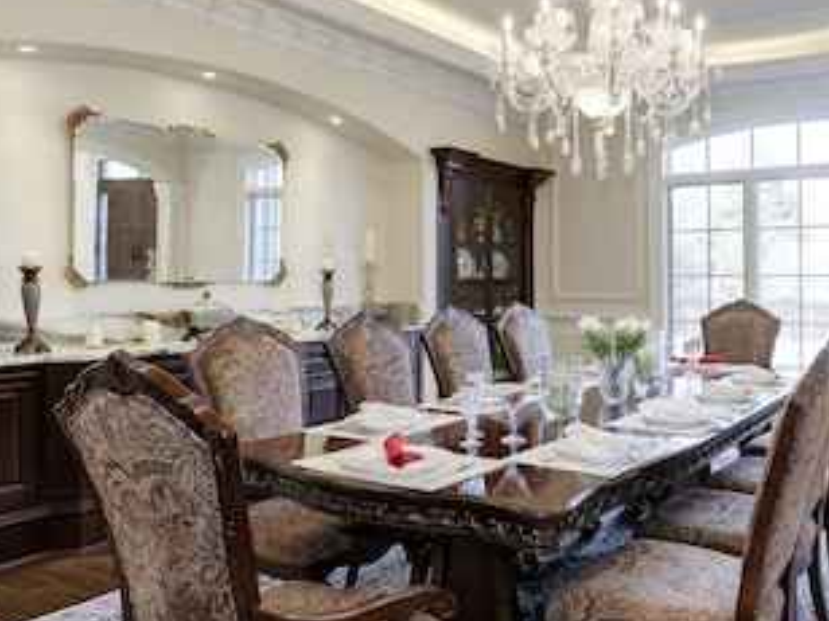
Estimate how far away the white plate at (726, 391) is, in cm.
318.0
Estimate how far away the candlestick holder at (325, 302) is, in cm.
532.8
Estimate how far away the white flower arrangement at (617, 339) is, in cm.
293.2
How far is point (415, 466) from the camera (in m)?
2.164
